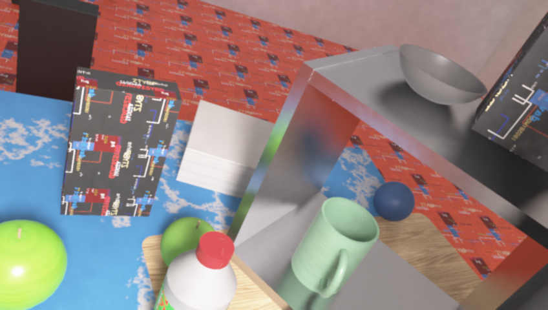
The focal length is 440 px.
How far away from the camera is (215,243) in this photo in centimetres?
36.4

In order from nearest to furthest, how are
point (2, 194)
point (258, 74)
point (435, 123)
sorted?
point (435, 123) < point (2, 194) < point (258, 74)

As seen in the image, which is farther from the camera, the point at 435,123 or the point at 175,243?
the point at 175,243

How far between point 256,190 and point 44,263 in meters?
0.217

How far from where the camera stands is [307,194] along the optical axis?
0.661 meters

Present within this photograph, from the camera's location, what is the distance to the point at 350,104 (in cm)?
39.3

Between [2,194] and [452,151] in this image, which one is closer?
[452,151]

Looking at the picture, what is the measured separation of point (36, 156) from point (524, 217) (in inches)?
21.68

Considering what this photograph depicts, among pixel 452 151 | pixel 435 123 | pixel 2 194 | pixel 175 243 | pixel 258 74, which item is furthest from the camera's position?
pixel 258 74

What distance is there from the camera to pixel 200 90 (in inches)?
83.59

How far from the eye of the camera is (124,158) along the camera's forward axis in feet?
1.594

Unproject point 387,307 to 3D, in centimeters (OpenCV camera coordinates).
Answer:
(14.5, 19.5, 56.3)

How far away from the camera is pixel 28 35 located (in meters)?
1.483

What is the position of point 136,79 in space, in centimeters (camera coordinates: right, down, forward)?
(-14.5, -8.0, 46.1)

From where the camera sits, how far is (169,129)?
479mm

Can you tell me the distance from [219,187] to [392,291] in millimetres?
278

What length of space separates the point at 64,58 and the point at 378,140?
158.2 cm

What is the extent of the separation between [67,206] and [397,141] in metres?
0.373

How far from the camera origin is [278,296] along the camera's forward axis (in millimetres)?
516

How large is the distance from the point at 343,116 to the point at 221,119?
21.1 centimetres

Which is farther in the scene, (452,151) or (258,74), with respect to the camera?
(258,74)

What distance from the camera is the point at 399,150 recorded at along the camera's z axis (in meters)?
2.400

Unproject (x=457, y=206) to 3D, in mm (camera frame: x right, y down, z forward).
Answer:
(898, 251, 2147)
